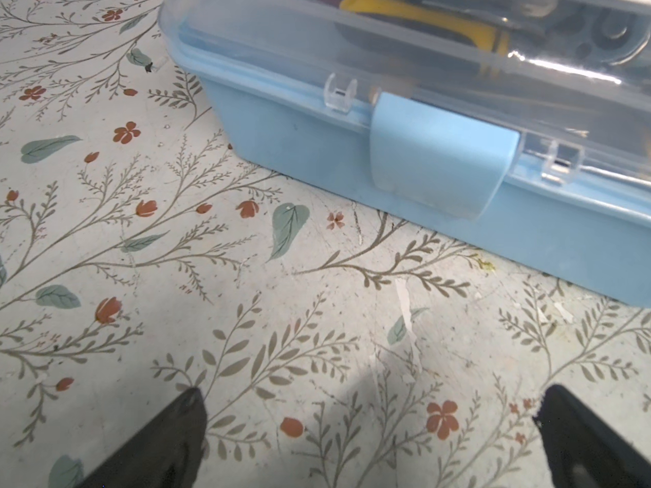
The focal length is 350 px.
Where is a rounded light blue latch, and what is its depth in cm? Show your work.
Position in the image: (442, 157)
Edges: (370, 139), (503, 178)
Apparent span = √((503 - 370)² + (178 - 139)²) = 139 px
Real span ≈ 4.8 cm
Depth = focal length · real span / apparent span = 350 · 4.8 / 139 = 12.1 cm
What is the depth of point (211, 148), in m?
0.215
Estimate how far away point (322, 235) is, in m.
0.188
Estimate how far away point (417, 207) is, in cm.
17.5
